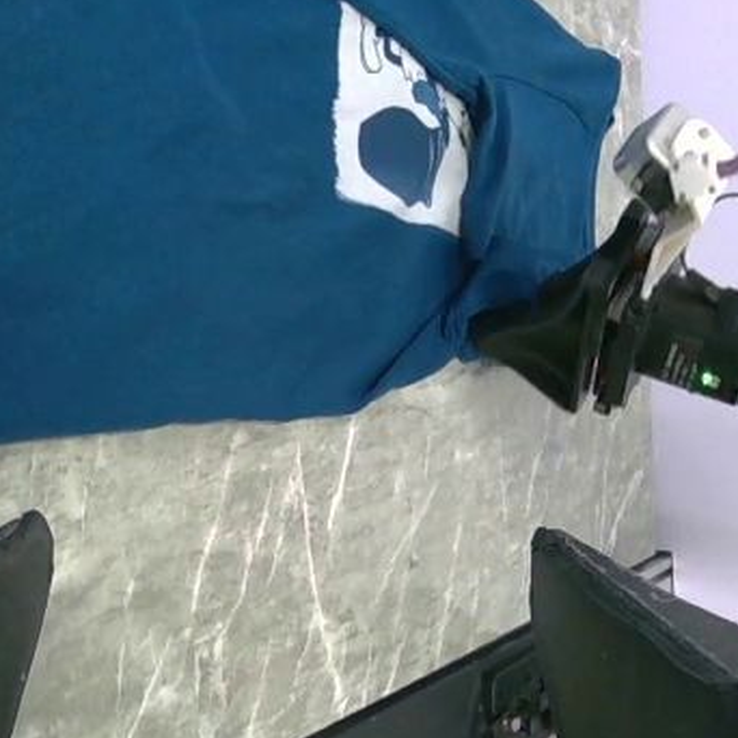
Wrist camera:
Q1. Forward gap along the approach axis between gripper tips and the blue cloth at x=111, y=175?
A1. 20.9 centimetres more.

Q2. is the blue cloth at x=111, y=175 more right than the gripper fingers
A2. Nope

